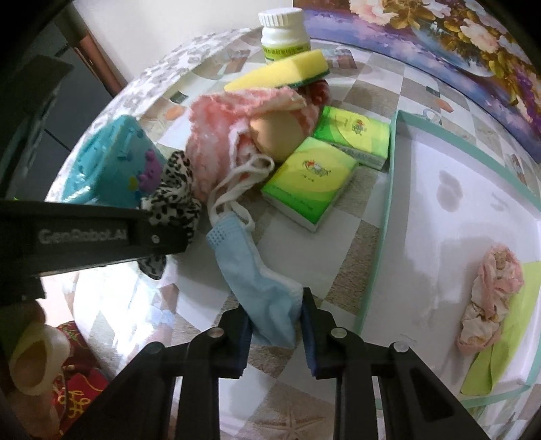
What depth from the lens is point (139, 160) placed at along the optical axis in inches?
4.99

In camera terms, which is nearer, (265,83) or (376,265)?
(376,265)

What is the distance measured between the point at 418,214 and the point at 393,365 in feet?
0.423

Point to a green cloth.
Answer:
(500, 355)

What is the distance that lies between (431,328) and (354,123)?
0.582 feet

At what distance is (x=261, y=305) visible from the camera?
0.102 meters

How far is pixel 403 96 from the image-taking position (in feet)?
0.599

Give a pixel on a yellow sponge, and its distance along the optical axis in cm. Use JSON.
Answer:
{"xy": [281, 74], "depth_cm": 13.6}

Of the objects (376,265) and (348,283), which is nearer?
(376,265)

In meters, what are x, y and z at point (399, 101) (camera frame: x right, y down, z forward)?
(0.156, -0.171, 0.181)

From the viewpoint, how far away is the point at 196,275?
6.10 inches

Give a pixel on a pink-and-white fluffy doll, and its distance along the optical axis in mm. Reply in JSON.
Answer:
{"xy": [220, 135], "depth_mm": 135}

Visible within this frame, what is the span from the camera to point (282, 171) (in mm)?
145

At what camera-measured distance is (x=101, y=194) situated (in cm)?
9.9

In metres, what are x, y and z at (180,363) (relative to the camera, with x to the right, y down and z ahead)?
(-0.034, 0.046, 0.061)

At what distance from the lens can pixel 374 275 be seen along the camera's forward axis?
0.360 ft

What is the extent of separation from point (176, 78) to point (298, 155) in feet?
1.114

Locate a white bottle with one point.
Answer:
(284, 34)

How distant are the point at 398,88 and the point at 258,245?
278 mm

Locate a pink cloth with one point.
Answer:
(487,305)

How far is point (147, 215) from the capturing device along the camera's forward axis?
105 mm

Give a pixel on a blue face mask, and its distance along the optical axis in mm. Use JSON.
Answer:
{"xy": [250, 271], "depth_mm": 107}

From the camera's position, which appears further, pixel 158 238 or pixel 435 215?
pixel 435 215
